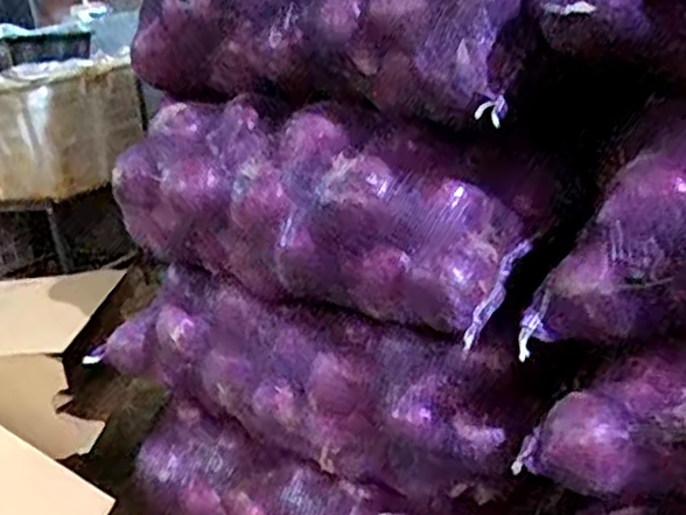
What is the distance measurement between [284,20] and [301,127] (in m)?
0.129

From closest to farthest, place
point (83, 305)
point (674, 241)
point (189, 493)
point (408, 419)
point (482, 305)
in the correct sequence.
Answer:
point (674, 241), point (482, 305), point (408, 419), point (189, 493), point (83, 305)

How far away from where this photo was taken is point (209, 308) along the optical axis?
3.516 feet

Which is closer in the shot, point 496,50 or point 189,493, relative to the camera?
point 496,50

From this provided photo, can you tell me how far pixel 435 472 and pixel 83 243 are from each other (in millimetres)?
1369

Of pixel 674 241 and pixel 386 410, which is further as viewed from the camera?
pixel 386 410

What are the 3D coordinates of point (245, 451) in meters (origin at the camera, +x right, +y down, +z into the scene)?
(-0.139, 0.276, 1.105)

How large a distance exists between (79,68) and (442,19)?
1387mm

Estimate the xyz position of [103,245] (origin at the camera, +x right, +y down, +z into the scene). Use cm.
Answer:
(-63.0, -3.0, 200.1)

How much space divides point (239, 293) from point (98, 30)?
4.628ft

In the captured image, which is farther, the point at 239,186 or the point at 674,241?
the point at 239,186

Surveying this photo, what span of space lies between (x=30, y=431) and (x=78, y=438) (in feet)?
0.238

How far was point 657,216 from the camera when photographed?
0.720 meters

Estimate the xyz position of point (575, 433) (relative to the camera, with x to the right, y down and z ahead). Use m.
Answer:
(0.225, 0.171, 0.785)

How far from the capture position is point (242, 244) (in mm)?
979

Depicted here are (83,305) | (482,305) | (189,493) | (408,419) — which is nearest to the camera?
(482,305)

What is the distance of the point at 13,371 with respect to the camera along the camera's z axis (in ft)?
3.694

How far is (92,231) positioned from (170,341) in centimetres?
101.5

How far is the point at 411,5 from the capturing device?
2.606ft

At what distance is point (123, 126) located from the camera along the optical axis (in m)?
2.029

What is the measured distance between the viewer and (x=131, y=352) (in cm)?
113.7

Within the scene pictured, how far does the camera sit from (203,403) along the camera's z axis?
3.674 ft

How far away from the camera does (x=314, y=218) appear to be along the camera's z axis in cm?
89.7
